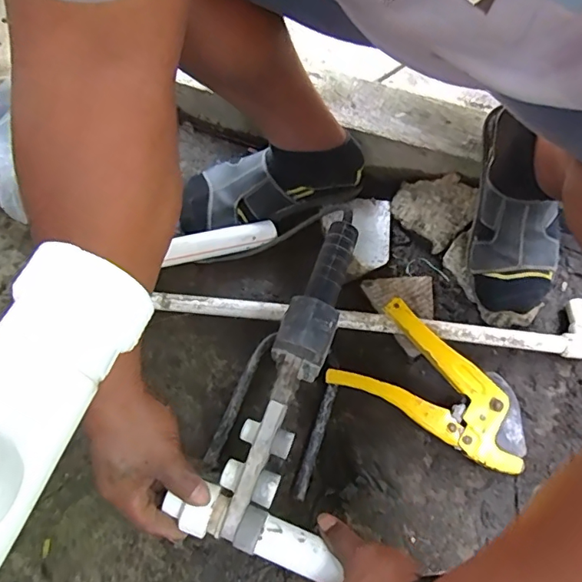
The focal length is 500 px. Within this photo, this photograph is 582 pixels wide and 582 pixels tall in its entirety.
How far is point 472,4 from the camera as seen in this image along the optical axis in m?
0.219

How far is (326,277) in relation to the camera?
0.499m

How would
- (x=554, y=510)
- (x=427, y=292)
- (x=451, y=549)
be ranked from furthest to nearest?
(x=427, y=292), (x=451, y=549), (x=554, y=510)

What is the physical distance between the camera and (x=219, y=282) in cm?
62.6

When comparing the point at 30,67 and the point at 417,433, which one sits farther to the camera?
the point at 417,433

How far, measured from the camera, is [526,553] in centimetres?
26.0

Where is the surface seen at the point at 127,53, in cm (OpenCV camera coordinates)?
(-9.0, -13.0, 27.2)

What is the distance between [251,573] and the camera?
0.477 m

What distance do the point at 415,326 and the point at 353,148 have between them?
0.252 metres

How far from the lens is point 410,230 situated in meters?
0.665

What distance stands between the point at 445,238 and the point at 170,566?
493 millimetres

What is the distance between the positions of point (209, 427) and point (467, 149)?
47.6 cm

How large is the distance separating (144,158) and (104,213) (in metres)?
0.045

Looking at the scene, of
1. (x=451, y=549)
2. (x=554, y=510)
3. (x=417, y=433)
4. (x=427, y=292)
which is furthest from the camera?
(x=427, y=292)

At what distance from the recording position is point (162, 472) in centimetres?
38.4

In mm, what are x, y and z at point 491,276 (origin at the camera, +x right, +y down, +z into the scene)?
(241, -17, 597)

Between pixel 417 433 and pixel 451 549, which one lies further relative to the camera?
pixel 417 433

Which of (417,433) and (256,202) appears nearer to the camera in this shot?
(417,433)

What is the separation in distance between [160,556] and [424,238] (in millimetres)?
480

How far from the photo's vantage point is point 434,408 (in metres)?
0.538

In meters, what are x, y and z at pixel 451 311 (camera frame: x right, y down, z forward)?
(0.201, 0.026, 0.623)

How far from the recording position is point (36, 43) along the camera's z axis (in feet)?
0.867

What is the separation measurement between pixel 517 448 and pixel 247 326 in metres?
0.327
